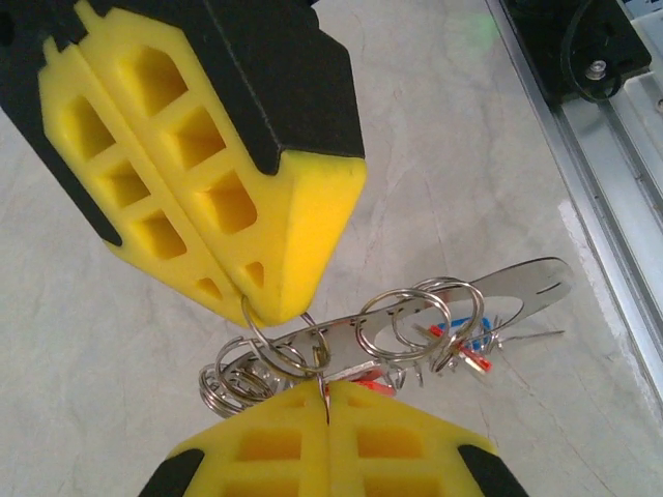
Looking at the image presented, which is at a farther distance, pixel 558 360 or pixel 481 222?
pixel 481 222

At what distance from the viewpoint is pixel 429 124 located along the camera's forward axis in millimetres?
342

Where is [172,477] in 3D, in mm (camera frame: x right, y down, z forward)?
(-21, 32, 56)

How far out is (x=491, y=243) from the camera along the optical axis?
11.38 inches

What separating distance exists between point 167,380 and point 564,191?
34.5 centimetres

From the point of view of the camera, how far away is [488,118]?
0.32m

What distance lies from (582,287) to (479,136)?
5.42 inches

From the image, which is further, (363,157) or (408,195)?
(408,195)

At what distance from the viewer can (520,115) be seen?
1.035 feet

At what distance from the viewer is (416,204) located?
1.052ft

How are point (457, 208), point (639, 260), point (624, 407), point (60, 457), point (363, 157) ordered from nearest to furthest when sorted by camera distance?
point (363, 157) → point (624, 407) → point (639, 260) → point (457, 208) → point (60, 457)

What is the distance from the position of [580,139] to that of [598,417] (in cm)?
18.9

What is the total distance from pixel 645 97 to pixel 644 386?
7.85 inches

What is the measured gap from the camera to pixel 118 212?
81mm

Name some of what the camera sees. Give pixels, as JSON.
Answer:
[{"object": "keyring", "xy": [517, 286]}]

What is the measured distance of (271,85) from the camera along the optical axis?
65mm

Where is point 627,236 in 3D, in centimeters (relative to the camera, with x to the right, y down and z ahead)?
(19.5, -0.9, 26.0)

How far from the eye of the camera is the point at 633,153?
27.6 centimetres
